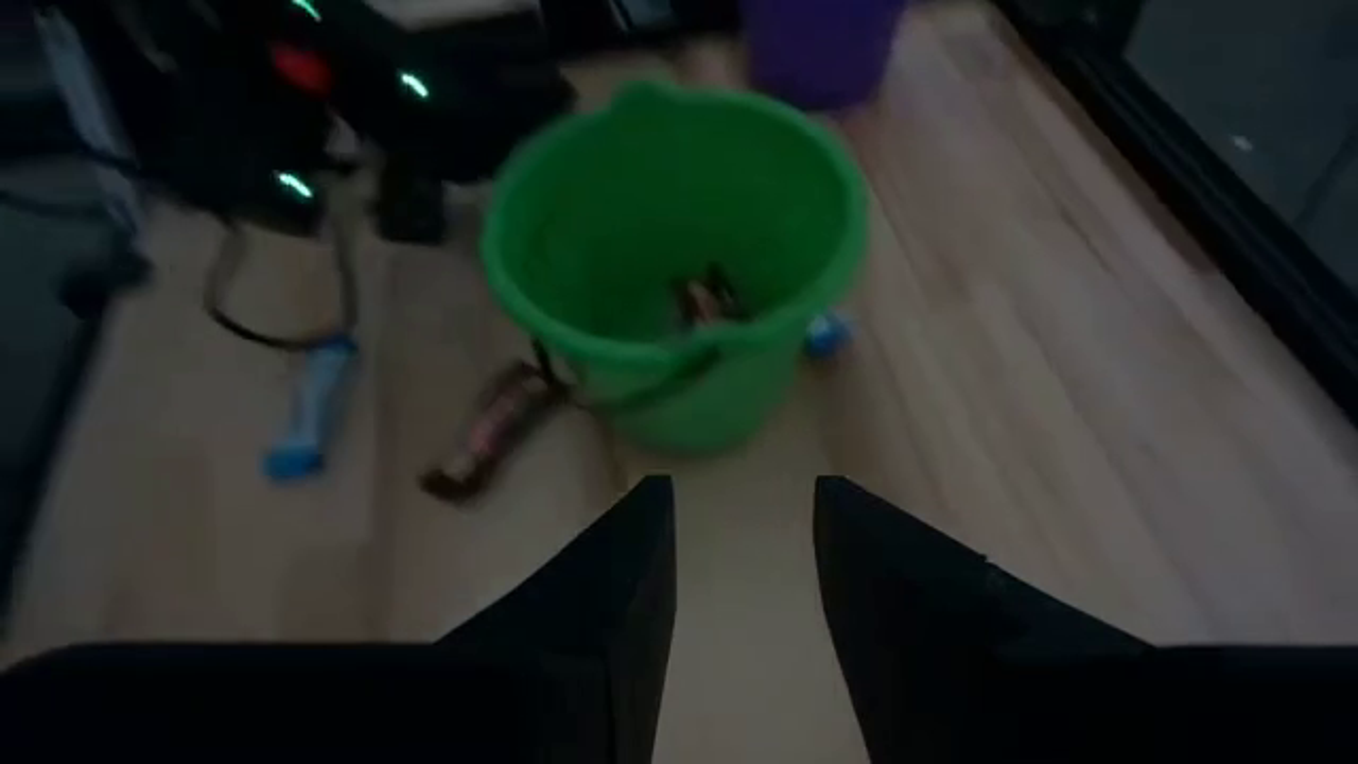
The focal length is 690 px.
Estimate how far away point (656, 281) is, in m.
0.429
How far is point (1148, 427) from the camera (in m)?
0.368
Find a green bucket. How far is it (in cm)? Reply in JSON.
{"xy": [682, 181], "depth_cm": 39.8}
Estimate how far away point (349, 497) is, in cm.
38.3
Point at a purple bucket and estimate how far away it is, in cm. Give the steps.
Pixel: (817, 41)
Edge pixels: (750, 55), (888, 55)
Size in the image = 888 - 750 = 138 px
True size ≈ 10.2 cm
Distance from the camera = focal length * true size / size in the image = 690 * 10.2 / 138 = 51.0 cm
